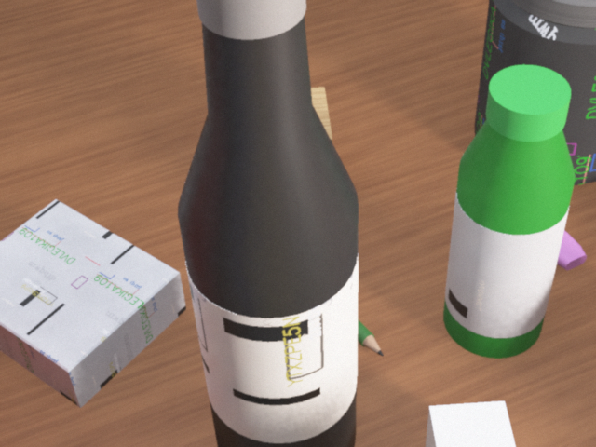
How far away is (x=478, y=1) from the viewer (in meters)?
0.66

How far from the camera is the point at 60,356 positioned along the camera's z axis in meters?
0.43

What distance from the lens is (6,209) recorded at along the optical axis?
533 mm

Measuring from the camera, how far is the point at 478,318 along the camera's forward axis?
17.18 inches

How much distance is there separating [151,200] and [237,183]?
243 mm

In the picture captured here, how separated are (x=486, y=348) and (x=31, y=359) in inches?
8.03

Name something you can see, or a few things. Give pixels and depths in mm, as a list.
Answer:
- bottle [509, 215]: 388 mm

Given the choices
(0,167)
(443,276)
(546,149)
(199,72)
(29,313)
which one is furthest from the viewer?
(199,72)

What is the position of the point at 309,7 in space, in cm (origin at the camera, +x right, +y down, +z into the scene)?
(0.8, -14.2, 65.7)

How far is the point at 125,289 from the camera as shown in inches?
17.80

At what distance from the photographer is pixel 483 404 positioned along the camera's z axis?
1.310ft

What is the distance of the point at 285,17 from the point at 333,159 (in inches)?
2.39

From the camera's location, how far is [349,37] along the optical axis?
632 mm

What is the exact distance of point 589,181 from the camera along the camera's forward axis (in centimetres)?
52.1

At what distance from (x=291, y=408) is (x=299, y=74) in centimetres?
13.6

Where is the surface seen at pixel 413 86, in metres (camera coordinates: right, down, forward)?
(0.069, -0.082, 0.595)

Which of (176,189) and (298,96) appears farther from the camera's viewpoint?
(176,189)

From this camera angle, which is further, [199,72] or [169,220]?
[199,72]
